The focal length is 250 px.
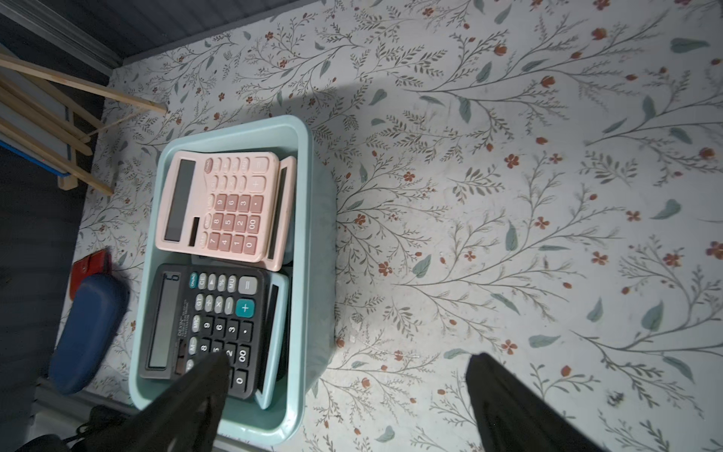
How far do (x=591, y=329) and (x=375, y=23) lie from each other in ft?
1.624

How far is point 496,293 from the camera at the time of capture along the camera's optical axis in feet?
1.012

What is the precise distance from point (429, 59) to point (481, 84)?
87 mm

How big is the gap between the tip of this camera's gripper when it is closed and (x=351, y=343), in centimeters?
28.2

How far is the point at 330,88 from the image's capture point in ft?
1.428

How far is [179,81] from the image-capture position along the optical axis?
570mm

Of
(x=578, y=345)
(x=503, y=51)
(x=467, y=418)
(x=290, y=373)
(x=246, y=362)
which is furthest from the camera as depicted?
(x=503, y=51)

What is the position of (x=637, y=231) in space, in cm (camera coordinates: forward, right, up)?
(27.5, 31.2, -1.0)

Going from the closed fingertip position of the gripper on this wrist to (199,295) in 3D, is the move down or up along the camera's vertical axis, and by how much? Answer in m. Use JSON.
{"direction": "down", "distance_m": 0.028}

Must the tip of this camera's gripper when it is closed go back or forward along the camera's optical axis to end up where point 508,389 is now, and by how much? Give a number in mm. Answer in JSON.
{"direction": "back", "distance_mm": 20}

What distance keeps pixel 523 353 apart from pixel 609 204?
0.185m

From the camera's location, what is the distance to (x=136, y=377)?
28.1cm

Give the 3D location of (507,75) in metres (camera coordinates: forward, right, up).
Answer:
(0.345, 0.214, 0.186)

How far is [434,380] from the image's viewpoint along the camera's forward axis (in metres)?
0.315

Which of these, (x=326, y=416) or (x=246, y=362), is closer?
(x=246, y=362)

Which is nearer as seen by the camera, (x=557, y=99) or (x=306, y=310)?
(x=306, y=310)

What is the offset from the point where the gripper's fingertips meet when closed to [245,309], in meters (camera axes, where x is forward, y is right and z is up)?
(0.171, -0.110, -0.035)

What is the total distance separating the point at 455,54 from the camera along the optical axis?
372 millimetres

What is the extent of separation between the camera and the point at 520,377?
0.288 meters

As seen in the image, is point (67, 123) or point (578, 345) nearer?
point (578, 345)

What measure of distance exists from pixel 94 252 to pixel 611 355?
2.884 ft

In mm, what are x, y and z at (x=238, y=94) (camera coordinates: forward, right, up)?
(504, -222, 236)

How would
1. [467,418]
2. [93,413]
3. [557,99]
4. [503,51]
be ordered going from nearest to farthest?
[467,418] → [557,99] → [503,51] → [93,413]

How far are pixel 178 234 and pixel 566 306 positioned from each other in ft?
1.508

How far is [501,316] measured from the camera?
0.303m

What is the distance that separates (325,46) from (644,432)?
62.2cm

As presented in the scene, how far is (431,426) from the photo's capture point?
30.8 cm
